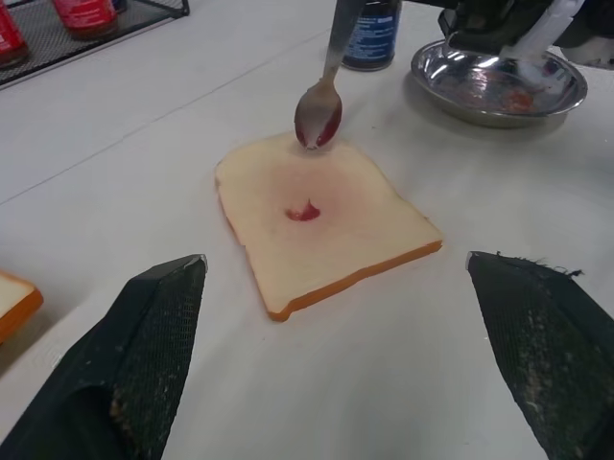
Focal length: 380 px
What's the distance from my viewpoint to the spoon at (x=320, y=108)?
around 25.6 centimeters
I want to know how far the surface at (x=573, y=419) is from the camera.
around 6.3 centimeters
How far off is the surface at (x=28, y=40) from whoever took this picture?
around 40.2 centimeters
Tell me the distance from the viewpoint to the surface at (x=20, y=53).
around 37.0 centimeters
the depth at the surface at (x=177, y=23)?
around 44.3 centimeters
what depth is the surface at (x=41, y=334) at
around 19.0 centimeters
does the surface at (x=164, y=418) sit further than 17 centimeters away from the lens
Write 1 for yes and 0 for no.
0
